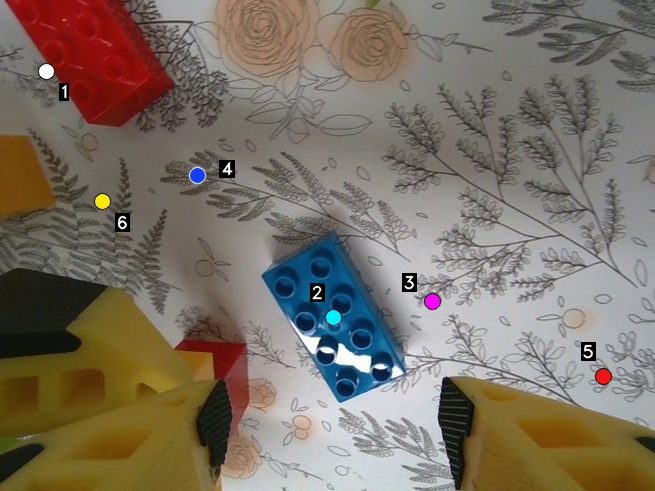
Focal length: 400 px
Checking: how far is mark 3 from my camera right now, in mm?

about 171 mm

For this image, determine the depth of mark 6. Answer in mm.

about 177 mm

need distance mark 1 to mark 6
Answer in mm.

about 58 mm

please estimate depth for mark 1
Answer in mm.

about 167 mm

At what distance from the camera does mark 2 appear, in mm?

about 157 mm

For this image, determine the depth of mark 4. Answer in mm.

about 170 mm

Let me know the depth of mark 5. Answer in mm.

about 171 mm

